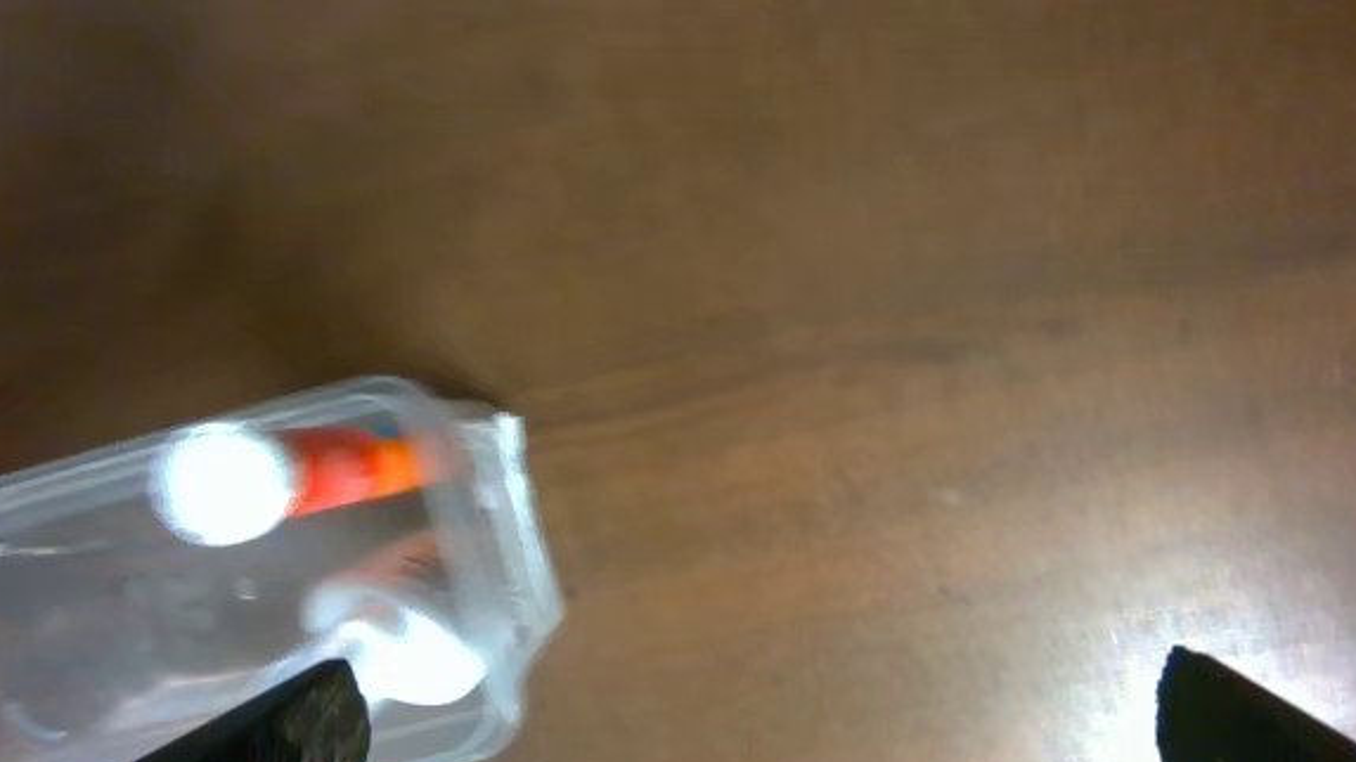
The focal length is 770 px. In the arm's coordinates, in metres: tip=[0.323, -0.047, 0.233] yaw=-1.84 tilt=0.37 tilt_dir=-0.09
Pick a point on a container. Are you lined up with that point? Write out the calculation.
Container: at (147, 625)
Where the gripper would land: (773, 469)
Offset right in the picture ~ -0.304 m
Offset up in the picture ~ -0.082 m
Picture right, in the arm's axes = (cos(yaw), sin(yaw)) = (cos(-1.84), sin(-1.84)) = (-0.266, -0.964)
Picture up, in the arm's axes = (-sin(yaw), cos(yaw)) = (0.964, -0.266)
Move = offset right * picture right + offset up * picture up = -0.304 * (-0.266, -0.964) + (-0.082) * (0.964, -0.266) = (0.002, 0.315) m
Goal = tip + move = (0.323, -0.047) + (0.002, 0.315) = (0.325, 0.268) m
Distance to move = sqrt(0.002**2 + 0.315**2) = 0.315 m
Lined up (within 0.02 m)? 0.315 >= 0.02, so no
